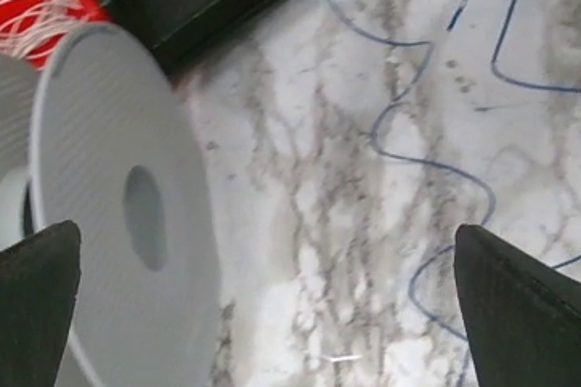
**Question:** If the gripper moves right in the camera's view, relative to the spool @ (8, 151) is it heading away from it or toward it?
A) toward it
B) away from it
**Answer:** B

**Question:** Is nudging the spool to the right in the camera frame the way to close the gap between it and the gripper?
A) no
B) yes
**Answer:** B

